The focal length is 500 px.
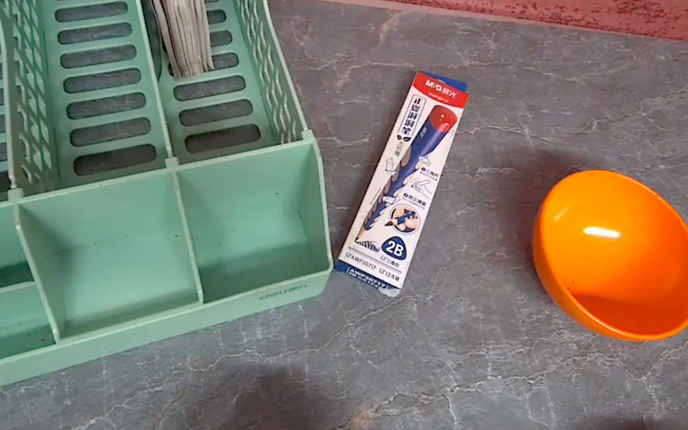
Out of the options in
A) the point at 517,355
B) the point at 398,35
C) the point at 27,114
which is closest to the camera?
the point at 27,114

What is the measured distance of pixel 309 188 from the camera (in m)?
0.319

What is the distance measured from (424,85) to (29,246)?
1.013 feet

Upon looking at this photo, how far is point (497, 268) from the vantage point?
38.4 cm

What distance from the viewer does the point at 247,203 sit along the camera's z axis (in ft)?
1.084

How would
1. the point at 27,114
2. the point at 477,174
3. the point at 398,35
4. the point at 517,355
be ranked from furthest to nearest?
the point at 398,35 → the point at 477,174 → the point at 517,355 → the point at 27,114

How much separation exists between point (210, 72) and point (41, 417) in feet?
0.856

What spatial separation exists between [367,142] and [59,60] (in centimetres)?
25.3

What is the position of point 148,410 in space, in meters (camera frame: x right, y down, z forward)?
(-0.120, 0.112, 0.302)

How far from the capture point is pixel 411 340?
1.145 feet

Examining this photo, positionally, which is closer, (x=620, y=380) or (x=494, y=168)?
(x=620, y=380)

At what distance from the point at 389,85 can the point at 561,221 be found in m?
0.175

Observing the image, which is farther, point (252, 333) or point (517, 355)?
point (517, 355)

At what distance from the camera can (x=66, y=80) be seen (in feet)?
1.262

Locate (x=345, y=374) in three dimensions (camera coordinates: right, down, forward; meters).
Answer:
(0.000, 0.098, 0.332)

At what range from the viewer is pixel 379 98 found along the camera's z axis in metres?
0.431

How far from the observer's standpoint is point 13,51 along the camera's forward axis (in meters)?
0.311

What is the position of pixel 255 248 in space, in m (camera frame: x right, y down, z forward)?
(-0.063, 0.022, 0.352)

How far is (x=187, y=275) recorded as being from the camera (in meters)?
0.313

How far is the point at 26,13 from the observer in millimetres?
354

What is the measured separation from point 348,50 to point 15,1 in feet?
0.837

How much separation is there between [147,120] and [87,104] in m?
0.047
